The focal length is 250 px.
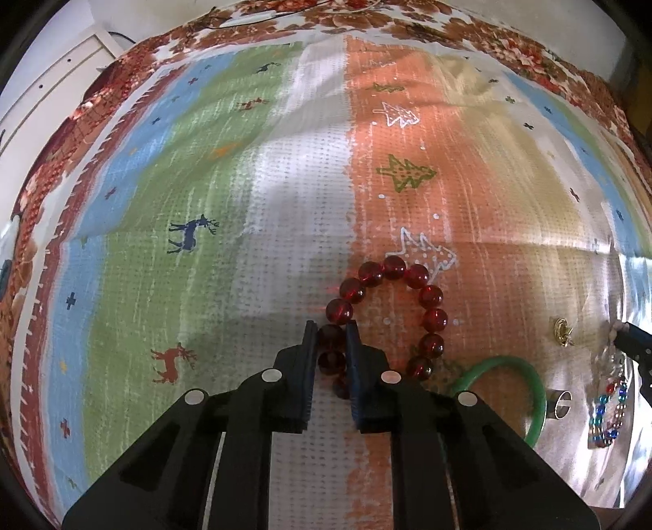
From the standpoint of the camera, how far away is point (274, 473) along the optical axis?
0.088 meters

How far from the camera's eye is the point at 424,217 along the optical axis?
0.480 feet

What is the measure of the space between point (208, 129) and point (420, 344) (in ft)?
0.809

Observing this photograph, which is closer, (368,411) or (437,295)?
(368,411)

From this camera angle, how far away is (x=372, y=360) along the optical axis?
0.089m

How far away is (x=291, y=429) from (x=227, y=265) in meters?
0.097

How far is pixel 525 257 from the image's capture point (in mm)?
132

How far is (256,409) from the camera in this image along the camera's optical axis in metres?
0.061

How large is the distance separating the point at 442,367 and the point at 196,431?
0.368 feet

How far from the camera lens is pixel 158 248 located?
5.45 inches

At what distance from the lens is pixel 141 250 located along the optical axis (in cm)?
13.8

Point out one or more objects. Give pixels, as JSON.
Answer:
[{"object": "red bead bracelet", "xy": [424, 296]}]

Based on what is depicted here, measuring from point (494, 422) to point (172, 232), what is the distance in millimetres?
191

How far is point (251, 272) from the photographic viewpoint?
0.132 m

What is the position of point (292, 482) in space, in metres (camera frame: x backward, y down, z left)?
(-0.086, 0.101, 0.018)

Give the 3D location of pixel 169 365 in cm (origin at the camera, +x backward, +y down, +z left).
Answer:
(-11.0, 5.3, 8.9)

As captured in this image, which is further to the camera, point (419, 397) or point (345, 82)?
point (345, 82)

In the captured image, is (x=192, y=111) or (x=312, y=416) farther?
(x=192, y=111)
